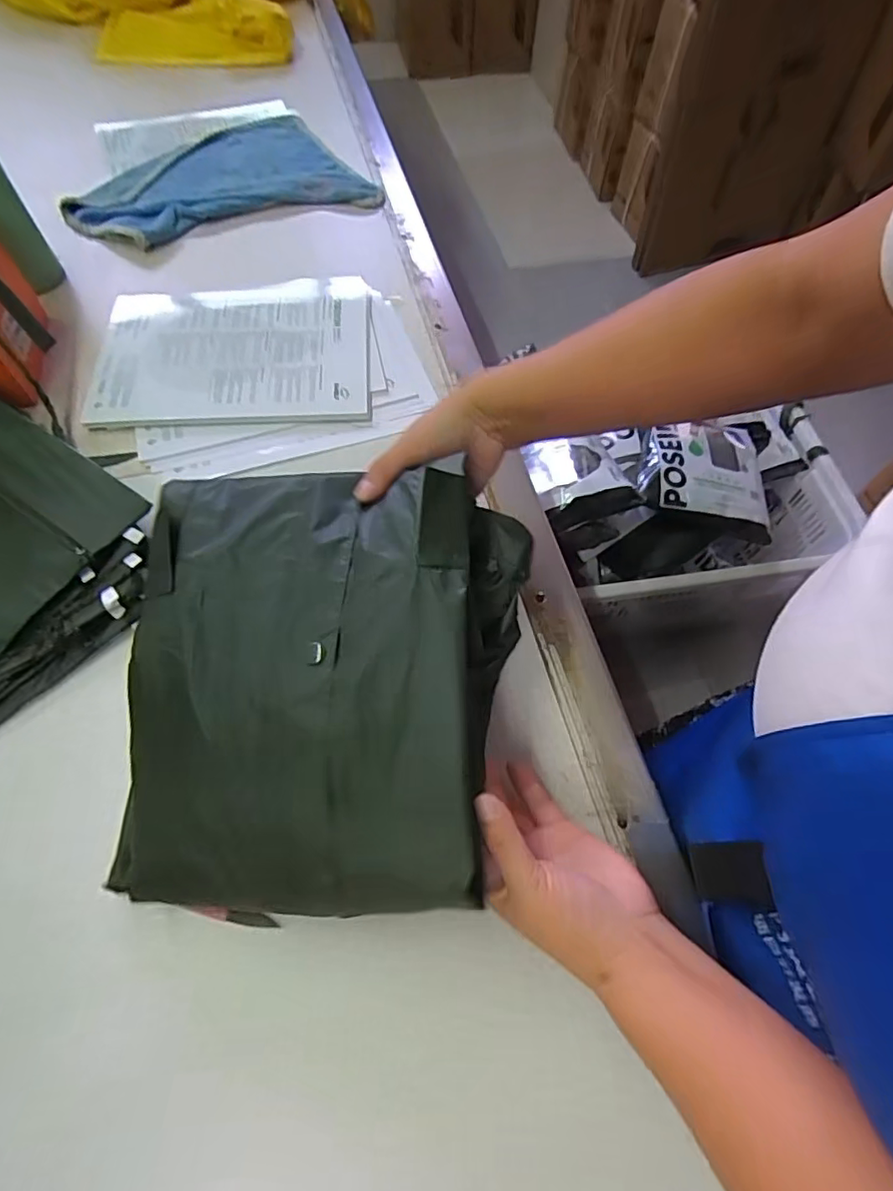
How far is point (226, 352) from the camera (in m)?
0.61
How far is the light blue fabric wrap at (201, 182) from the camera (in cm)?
76.9
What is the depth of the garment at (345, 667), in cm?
38.0
